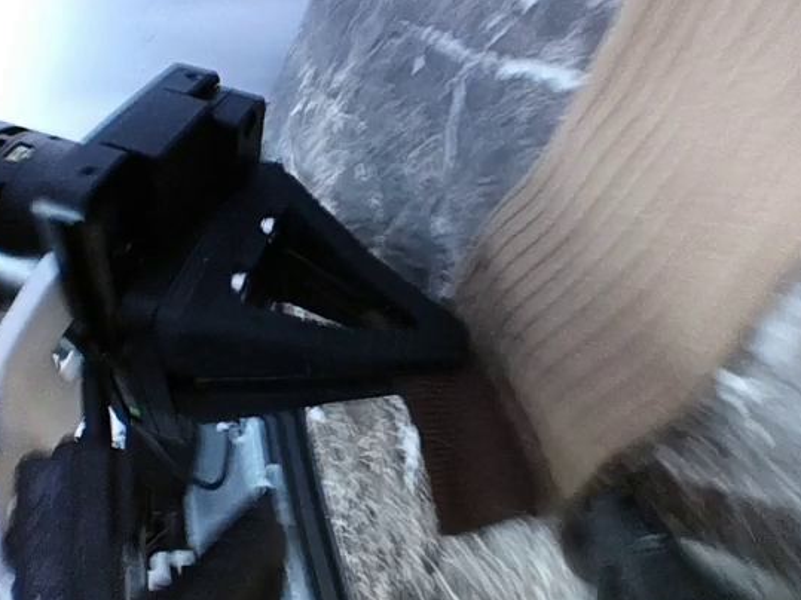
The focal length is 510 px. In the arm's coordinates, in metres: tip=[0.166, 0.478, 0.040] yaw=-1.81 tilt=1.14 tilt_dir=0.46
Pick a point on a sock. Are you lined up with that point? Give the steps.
Sock: at (708, 184)
Where the gripper would land if it went straight down: (554, 499)
Error right in the image ~ 0.049 m
Error up in the image ~ 0.064 m
Image right, in the arm's axes = (cos(yaw), sin(yaw)) = (cos(-1.81), sin(-1.81)) = (-0.237, -0.972)
Image up, in the arm's axes = (-sin(yaw), cos(yaw)) = (0.972, -0.237)
Move = error right * image right + error up * image up = 0.049 * (-0.237, -0.972) + 0.064 * (0.972, -0.237) = (0.051, -0.063) m
New position = tip + move = (0.166, 0.478) + (0.051, -0.063) = (0.217, 0.415) m
Distance to move = sqrt(0.051**2 + (-0.063)**2) = 0.081 m
Lined up (within 0.02 m)? 0.081 >= 0.02, so no
